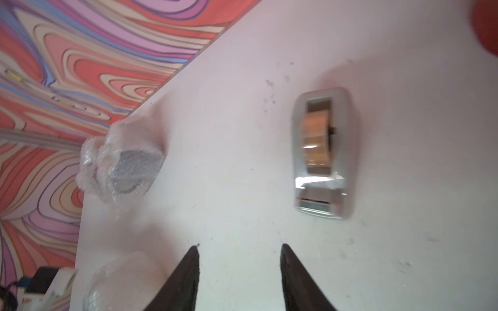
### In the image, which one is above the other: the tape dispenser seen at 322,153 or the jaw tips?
the tape dispenser seen at 322,153

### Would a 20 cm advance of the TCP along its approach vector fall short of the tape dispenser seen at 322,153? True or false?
false

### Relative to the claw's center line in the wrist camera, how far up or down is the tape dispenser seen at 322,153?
up: 1.9 cm

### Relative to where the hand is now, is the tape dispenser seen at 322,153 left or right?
right

